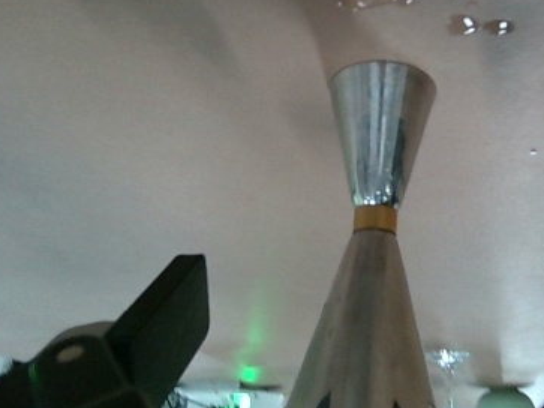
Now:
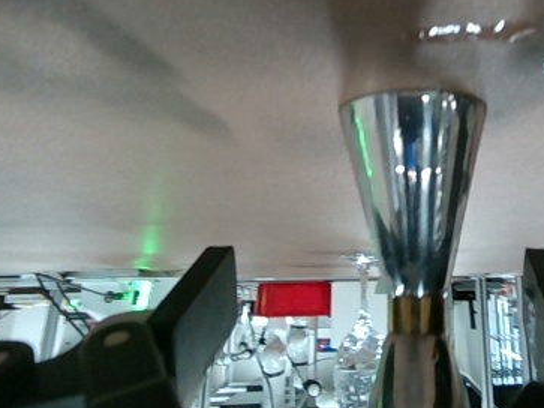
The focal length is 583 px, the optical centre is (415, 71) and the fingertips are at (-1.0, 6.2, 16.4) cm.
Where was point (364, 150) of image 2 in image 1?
[343, 117]
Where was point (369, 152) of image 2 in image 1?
[345, 116]
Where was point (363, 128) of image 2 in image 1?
[341, 99]
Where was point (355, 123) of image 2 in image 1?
[338, 98]
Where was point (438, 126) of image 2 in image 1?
[383, 79]
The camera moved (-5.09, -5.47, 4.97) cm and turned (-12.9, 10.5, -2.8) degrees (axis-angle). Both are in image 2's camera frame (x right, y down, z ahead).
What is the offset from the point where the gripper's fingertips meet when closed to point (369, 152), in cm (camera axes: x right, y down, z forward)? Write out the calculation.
Match in image 1: (345, 116)
Lens distortion: small
Without the rotation = (345, 116) rotated by (12.9, -10.5, 2.8) degrees = (232, -24)
Parallax in y = -24 - 152 = -176 px
Pixels from centre = -24 - 71 = -95 px
Depth = (focal length · move down - pixels from centre · move ahead) / parallax = (583 · (-5.47) - (-95) · 4.97) / (-176) = (-3189.01 - (-472.15)) / (-176) = -2716.86 / (-176) = 15.4 cm
Right of the camera = (x - centre x) · depth / focal length = (369 - 415) · 15.4 / 583 = -1.2 cm
Down from the camera = (y - centre y) · depth / focal length = (152 - 71) · 15.4 / 583 = 2.1 cm
Offset = (right, down, depth) - fingertips = (-1.2, 2.1, 15.4) - (-1.0, 6.2, 16.4) = (-0.2, -4.1, -1.0) cm
Between the fingers? no
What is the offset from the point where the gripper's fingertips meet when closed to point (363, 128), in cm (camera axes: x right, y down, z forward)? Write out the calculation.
Match in image 1: (341, 99)
Lens distortion: small
Without the rotation = (341, 99) rotated by (12.9, -10.5, 2.8) degrees = (228, -42)
Parallax in y = -42 - 128 = -170 px
Pixels from centre = -42 - 71 = -113 px
Depth = (focal length · move down - pixels from centre · move ahead) / parallax = (583 · (-5.47) - (-113) · 4.97) / (-170) = (-3189.01 - (-561.61)) / (-170) = -2627.4 / (-170) = 15.5 cm
Right of the camera = (x - centre x) · depth / focal length = (363 - 415) · 15.5 / 583 = -1.4 cm
Down from the camera = (y - centre y) · depth / focal length = (128 - 71) · 15.5 / 583 = 1.5 cm
Offset = (right, down, depth) - fingertips = (-1.4, 1.5, 15.5) - (-1.0, 6.2, 16.4) = (-0.4, -4.7, -0.9) cm
Between the fingers? no
